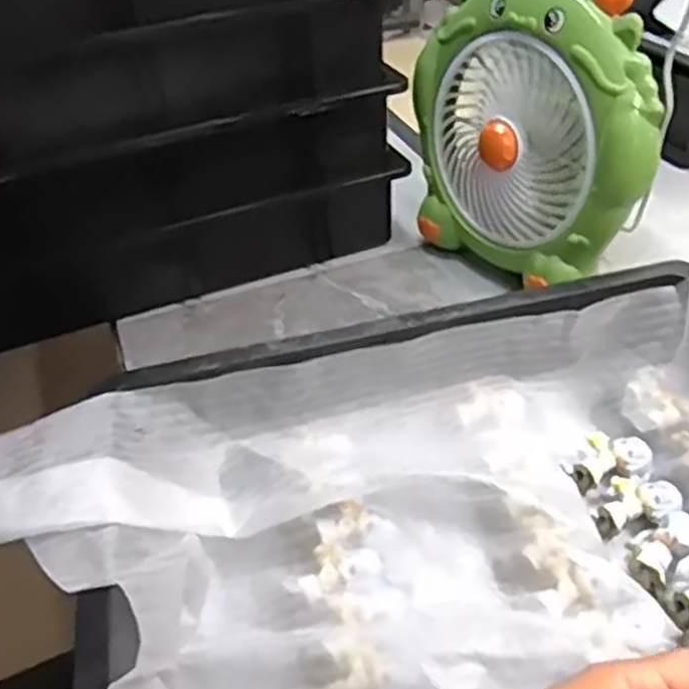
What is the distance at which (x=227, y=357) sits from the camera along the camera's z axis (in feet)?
1.684

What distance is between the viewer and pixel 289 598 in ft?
1.413

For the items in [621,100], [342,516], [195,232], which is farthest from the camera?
[195,232]

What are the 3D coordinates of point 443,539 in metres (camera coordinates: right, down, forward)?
(0.058, 0.114, 0.454)

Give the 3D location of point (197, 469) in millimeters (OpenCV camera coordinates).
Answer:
(-93, 79, 497)

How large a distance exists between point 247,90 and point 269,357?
0.246 m

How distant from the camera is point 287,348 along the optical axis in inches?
20.31

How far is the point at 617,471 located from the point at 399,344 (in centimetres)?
16.4

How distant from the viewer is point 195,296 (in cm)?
74.5

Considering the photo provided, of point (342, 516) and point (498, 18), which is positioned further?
point (498, 18)

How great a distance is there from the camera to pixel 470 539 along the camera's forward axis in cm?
45.7

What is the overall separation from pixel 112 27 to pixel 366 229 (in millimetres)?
324

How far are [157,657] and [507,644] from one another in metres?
0.162

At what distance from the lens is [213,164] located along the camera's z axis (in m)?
0.703

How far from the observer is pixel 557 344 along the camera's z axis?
548mm

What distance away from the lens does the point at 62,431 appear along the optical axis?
1.550 ft

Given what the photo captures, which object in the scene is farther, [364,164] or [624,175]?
[364,164]

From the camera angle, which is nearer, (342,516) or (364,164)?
(342,516)

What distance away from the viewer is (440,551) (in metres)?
0.449

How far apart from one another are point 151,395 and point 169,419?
20mm

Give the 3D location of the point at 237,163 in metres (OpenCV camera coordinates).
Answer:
(-0.096, -0.164, 0.701)

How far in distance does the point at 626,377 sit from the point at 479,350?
0.114 m

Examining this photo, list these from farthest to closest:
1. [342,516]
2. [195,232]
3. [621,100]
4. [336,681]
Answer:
[195,232]
[621,100]
[342,516]
[336,681]
